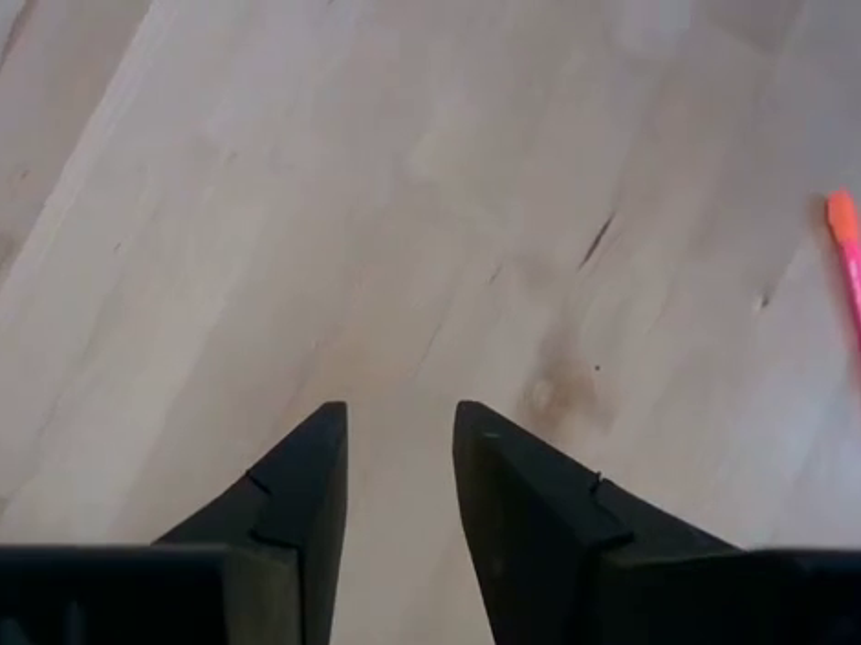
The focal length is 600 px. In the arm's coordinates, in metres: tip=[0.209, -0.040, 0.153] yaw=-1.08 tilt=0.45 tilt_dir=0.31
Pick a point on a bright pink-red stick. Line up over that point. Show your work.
Bright pink-red stick: at (839, 209)
Where the gripper would land: (339, 411)
Error right in the image: about 0.246 m
Error up in the image: about 0.097 m
Image right, in the arm's axes = (cos(yaw), sin(yaw)) = (cos(-1.08), sin(-1.08)) = (0.471, -0.882)
Image up, in the arm's axes = (-sin(yaw), cos(yaw)) = (0.882, 0.471)
Move = error right * image right + error up * image up = 0.246 * (0.471, -0.882) + 0.097 * (0.882, 0.471) = (0.201, -0.171) m
New position = tip + move = (0.209, -0.040) + (0.201, -0.171) = (0.410, -0.211) m
Distance to move = sqrt(0.201^2 + (-0.171)^2) = 0.264 m
Lined up before moving (within 0.02 m)? 0.264 >= 0.02, so no
